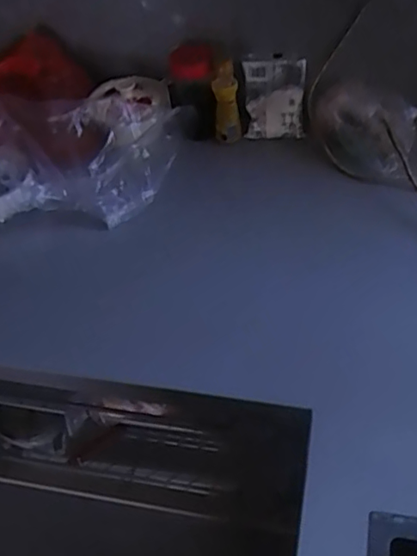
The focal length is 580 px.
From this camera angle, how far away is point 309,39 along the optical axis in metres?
1.018

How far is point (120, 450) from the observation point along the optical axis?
4.196 ft

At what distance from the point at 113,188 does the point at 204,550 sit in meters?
0.823

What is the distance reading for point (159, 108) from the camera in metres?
0.995

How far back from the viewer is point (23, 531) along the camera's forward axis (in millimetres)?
1361

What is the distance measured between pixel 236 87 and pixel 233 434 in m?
0.685

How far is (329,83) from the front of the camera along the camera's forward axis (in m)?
0.959

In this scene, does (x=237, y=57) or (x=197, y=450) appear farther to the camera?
(x=197, y=450)

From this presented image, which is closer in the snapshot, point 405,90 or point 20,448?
point 405,90

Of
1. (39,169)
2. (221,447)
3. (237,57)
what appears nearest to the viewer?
(39,169)

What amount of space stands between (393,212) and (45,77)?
2.140ft

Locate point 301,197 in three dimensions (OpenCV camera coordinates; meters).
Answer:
(0.155, -0.134, 0.957)

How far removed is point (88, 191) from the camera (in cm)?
93.8

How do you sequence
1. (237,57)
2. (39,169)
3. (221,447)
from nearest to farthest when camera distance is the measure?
(39,169)
(237,57)
(221,447)

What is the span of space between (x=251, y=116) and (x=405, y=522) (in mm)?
692

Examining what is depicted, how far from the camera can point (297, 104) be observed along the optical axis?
3.279 feet

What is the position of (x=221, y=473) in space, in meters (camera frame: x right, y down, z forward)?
(0.028, 0.415, 1.232)

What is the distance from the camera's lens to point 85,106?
957 millimetres

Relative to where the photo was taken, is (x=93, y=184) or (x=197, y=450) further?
(x=197, y=450)

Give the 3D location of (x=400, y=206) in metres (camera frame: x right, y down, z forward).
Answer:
(0.303, -0.114, 0.902)

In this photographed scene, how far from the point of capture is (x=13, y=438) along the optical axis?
3.978ft

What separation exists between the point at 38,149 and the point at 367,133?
0.553 m

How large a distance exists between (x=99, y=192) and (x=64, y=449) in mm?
623
